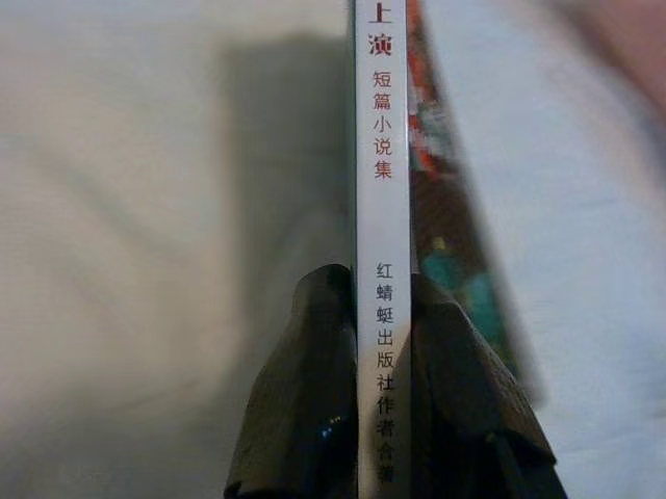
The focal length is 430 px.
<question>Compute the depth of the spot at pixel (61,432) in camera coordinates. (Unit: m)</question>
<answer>0.096</answer>
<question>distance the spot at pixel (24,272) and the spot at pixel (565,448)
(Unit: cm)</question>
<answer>18.2</answer>
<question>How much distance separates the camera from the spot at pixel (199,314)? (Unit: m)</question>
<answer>0.120</answer>
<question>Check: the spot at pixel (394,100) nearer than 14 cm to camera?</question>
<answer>yep</answer>
